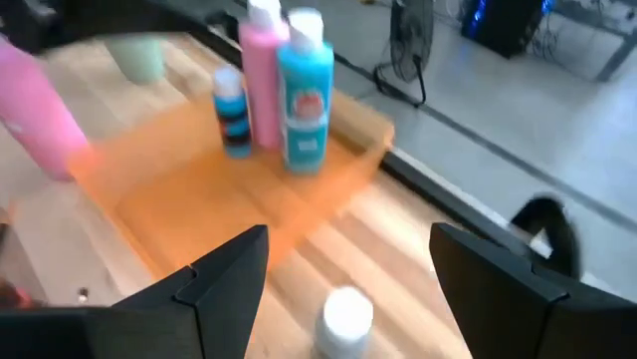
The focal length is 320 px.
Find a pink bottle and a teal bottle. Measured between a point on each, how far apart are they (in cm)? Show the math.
Pink bottle: at (264, 33), depth ≈ 28.7 cm
Teal bottle: at (306, 55), depth ≈ 26.4 cm
Offset in the image plane ≈ 4.8 cm
Depth offset = 28.7 − 26.4 = 2.3 cm
Straight-line distance = √(offset in the image plane² + depth offset²) = √(4.8² + 2.3²) = 5.3 cm
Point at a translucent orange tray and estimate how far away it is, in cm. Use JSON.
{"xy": [182, 195], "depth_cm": 33.7}
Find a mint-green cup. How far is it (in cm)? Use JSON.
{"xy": [133, 49], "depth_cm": 41.9}
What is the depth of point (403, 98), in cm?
191.5
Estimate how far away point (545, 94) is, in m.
2.094
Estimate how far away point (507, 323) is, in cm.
6.9
